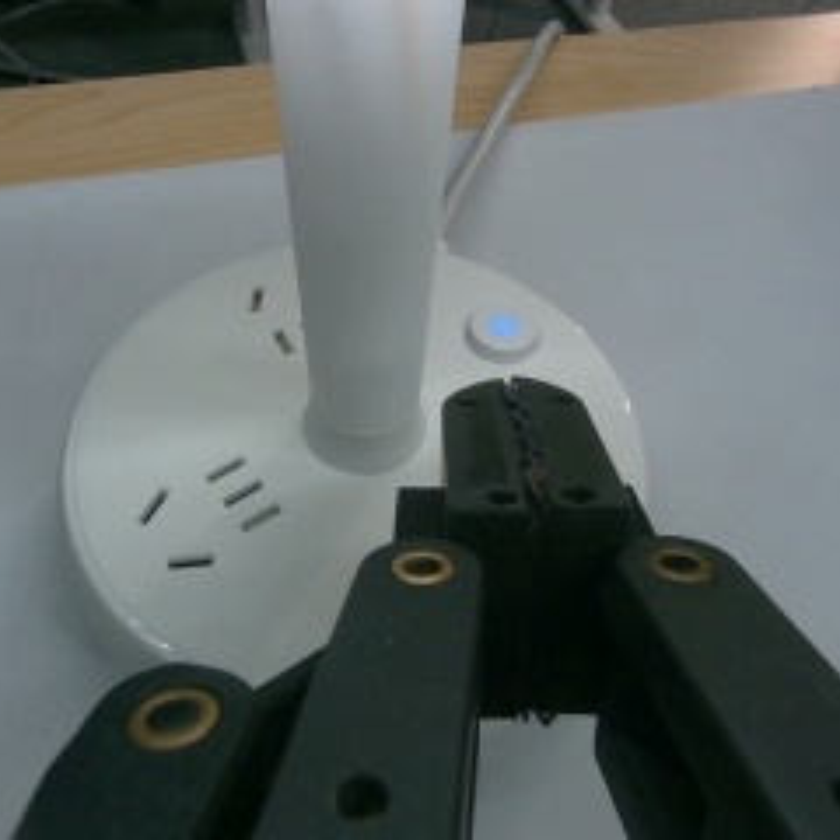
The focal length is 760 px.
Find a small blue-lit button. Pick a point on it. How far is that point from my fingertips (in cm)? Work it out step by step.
Where the fingertips would meet: at (499, 470), depth ≈ 11.4 cm
Small blue-lit button: at (502, 334), depth ≈ 16.9 cm
Forward = object depth - fingertip depth = 16.9 - 11.4 = 5.5 cm
Right of the fingertips ≈ 0.5 cm
Down from the fingertips ≈ -2.7 cm
Straight-line distance = √(forward² + right² + down²) = √(5.5² + 0.5² + (-2.7)²) = 6.1 cm
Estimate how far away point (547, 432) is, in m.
0.095
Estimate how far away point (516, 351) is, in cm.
16.7
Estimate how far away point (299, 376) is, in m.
0.159
